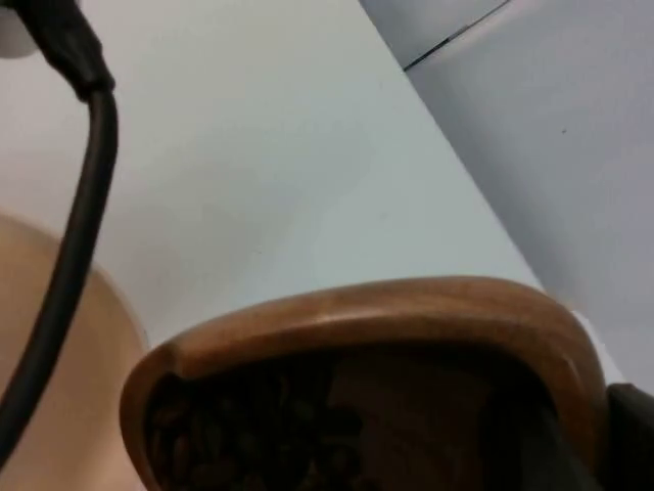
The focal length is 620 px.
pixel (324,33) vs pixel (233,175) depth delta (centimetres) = 6.9
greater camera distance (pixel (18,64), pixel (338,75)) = pixel (338,75)
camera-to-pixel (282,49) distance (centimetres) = 45.3
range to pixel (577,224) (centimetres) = 54.1
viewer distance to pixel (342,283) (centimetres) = 44.1
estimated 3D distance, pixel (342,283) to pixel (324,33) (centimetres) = 19.5
